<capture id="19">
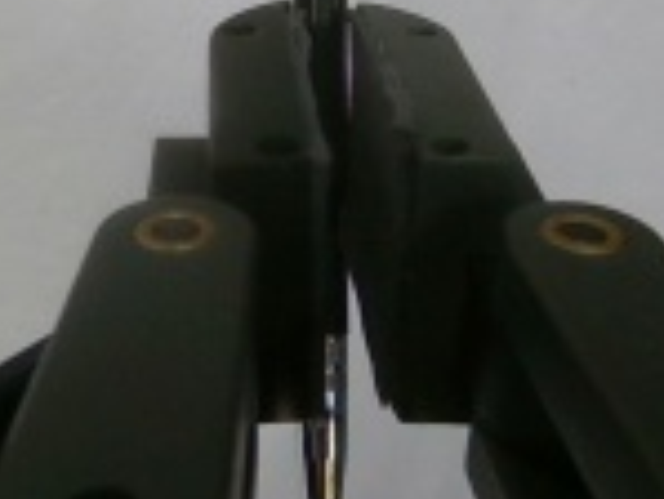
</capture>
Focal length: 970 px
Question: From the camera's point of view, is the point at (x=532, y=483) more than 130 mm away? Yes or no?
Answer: no

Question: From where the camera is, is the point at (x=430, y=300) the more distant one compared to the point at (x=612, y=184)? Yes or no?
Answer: no

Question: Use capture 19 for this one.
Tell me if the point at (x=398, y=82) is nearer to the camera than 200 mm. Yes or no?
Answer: yes

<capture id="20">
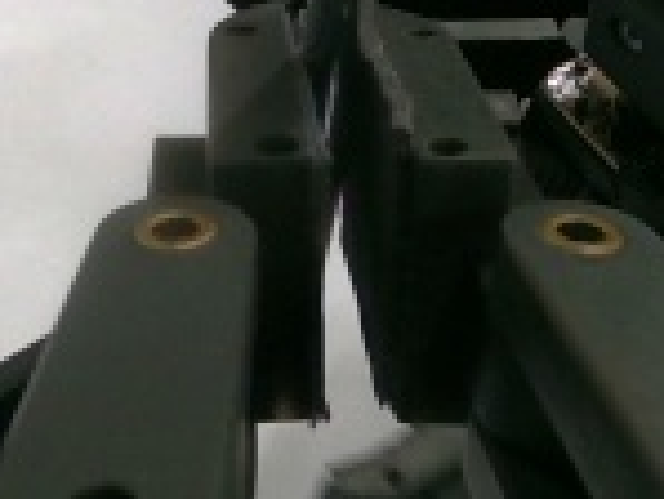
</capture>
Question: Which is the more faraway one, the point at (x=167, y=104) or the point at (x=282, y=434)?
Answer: the point at (x=167, y=104)

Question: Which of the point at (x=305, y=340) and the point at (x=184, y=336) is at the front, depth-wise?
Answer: the point at (x=184, y=336)

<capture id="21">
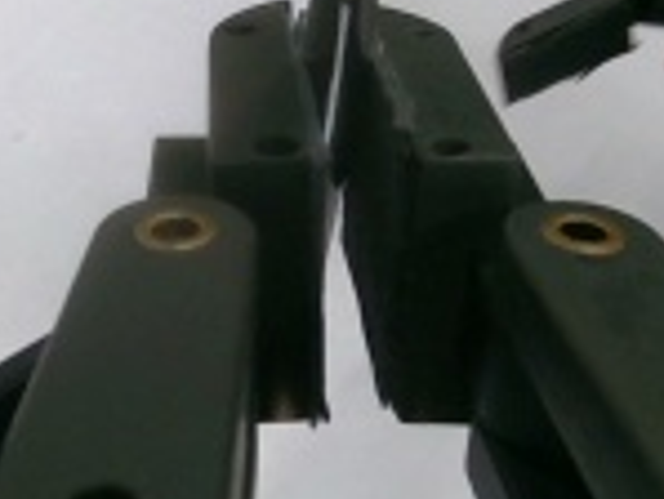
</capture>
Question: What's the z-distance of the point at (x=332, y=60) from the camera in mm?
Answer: approximately 108 mm

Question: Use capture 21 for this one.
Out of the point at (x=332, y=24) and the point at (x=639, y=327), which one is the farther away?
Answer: the point at (x=332, y=24)

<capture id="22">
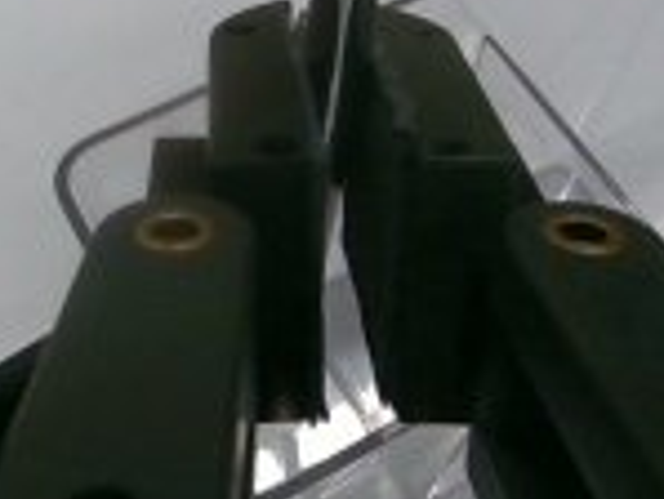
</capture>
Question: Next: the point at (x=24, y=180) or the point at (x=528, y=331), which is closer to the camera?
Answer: the point at (x=528, y=331)

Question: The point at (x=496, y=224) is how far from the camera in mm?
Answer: approximately 90 mm

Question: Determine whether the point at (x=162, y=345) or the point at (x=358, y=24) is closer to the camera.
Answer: the point at (x=162, y=345)

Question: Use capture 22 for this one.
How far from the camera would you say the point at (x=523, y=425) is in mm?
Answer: approximately 85 mm

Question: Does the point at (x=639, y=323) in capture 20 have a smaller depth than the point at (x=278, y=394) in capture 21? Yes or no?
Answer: yes

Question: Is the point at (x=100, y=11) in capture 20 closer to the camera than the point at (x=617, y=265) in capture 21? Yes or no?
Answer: no

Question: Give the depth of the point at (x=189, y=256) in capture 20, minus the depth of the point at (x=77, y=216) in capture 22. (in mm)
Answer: -65 mm

